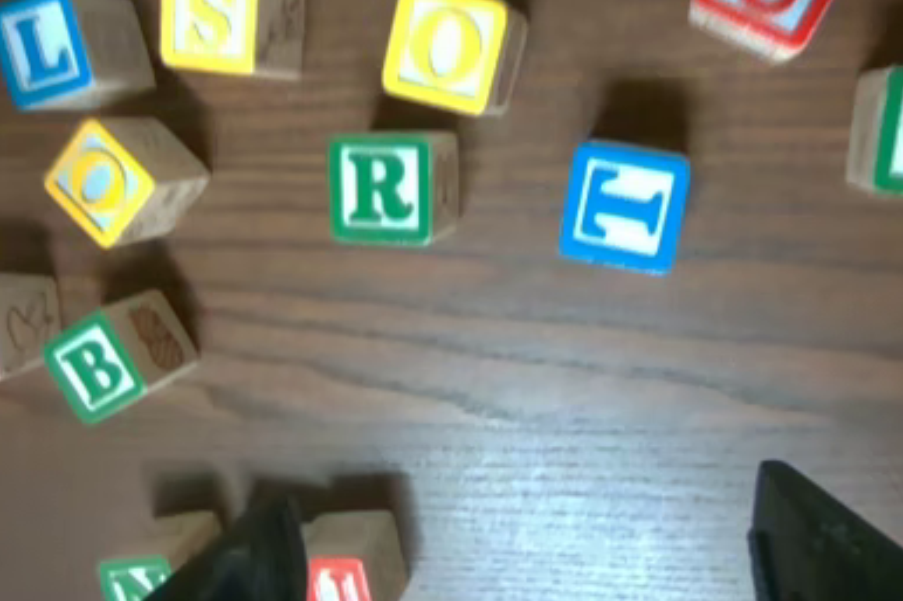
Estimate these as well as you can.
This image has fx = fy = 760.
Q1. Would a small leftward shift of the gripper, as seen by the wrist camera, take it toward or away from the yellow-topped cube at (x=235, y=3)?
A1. toward

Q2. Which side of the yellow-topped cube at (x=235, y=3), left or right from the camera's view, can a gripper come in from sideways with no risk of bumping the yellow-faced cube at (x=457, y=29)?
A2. left

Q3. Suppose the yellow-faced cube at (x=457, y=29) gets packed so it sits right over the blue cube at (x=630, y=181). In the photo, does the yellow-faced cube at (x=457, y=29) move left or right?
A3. right

